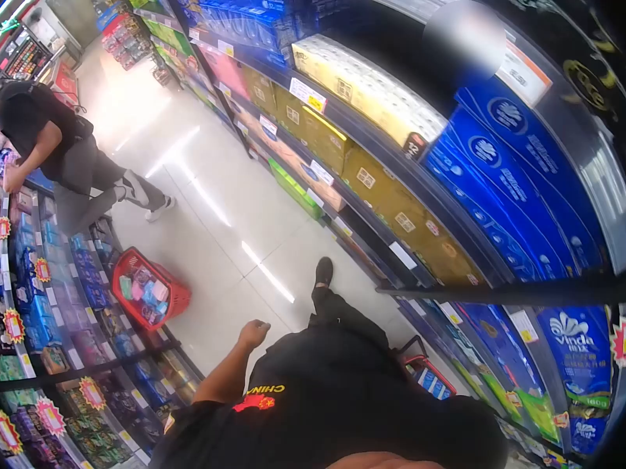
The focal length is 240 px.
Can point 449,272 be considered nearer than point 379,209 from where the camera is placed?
Yes

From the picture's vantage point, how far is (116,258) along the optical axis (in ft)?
4.031

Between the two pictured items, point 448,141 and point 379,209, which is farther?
point 379,209

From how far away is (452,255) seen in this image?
0.466 metres

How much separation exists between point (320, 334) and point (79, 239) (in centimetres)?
156.1

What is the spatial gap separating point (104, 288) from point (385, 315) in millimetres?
1764

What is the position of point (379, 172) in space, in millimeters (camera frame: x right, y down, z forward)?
(154, -142, 532)

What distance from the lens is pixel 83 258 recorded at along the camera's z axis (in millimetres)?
958

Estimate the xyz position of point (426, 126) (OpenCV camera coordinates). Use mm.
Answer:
(172, -159, 307)

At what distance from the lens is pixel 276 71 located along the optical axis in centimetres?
43.5

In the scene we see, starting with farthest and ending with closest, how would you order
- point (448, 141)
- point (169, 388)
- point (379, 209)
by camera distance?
point (169, 388)
point (379, 209)
point (448, 141)

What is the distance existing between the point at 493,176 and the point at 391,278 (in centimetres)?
80.6

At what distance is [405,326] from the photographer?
136.6cm

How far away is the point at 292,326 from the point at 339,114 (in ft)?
3.667

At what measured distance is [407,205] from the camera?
514mm

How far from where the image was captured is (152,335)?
3.901ft

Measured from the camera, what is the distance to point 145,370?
888 mm

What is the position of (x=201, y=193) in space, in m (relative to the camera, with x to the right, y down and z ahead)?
(-1.474, -0.541, 2.942)

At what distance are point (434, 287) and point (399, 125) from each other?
0.513 m

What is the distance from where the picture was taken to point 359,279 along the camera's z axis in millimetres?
1369

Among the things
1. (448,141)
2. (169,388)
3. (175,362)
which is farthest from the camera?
(175,362)

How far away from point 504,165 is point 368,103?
22.7 cm
